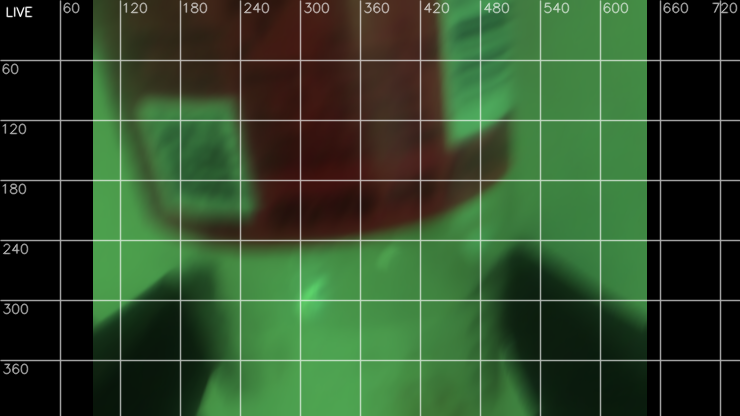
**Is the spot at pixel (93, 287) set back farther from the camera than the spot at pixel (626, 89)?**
yes

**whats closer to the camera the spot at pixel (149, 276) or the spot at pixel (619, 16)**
the spot at pixel (619, 16)

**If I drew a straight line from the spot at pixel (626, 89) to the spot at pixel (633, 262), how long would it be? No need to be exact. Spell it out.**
four centimetres

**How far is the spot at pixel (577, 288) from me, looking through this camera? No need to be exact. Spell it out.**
ten centimetres

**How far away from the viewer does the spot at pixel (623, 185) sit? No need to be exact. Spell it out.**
eleven centimetres

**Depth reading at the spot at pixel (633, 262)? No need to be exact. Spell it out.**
twelve centimetres

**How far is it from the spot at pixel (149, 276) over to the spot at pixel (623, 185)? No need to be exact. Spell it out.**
fifteen centimetres

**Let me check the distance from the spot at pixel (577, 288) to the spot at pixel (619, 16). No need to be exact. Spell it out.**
five centimetres

